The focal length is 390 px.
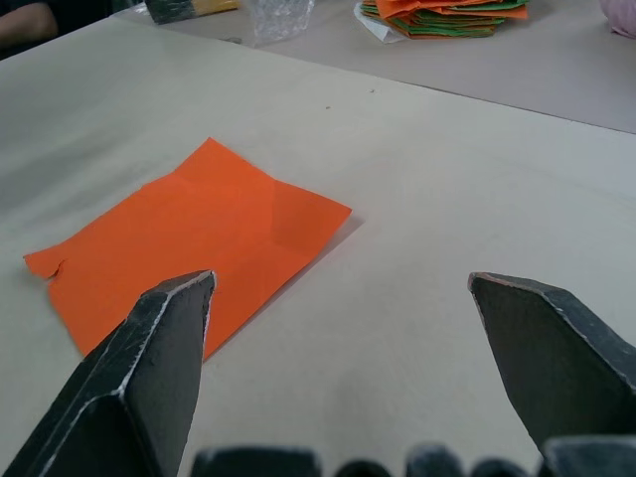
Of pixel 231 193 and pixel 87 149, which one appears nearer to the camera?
pixel 231 193

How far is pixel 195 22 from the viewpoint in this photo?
552mm

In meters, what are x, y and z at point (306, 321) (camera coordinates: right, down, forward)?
(-0.005, 0.038, 0.175)

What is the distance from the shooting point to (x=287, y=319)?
0.178 metres

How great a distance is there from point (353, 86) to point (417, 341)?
23.5cm

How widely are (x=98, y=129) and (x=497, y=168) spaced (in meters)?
0.333

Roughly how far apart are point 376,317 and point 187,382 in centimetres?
10.6

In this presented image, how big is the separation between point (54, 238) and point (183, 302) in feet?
0.729

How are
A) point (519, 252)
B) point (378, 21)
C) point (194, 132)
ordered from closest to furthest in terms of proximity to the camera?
point (519, 252) → point (194, 132) → point (378, 21)

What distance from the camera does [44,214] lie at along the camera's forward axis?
0.889ft

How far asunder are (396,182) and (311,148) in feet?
0.229

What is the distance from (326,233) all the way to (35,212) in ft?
0.709

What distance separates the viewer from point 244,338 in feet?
0.575

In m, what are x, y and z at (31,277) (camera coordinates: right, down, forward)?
(-0.169, 0.024, 0.228)

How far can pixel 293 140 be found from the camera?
27.9cm

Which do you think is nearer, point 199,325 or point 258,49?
point 199,325

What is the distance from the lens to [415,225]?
0.664 ft

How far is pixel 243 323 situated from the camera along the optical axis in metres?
0.181

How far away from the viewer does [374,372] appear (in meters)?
0.154

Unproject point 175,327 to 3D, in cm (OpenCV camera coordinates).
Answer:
(-2.7, 1.7, 7.4)

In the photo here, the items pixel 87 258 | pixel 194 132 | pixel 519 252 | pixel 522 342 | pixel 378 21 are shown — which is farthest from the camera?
pixel 378 21

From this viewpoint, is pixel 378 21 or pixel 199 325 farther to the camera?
pixel 378 21

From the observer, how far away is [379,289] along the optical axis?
0.180m
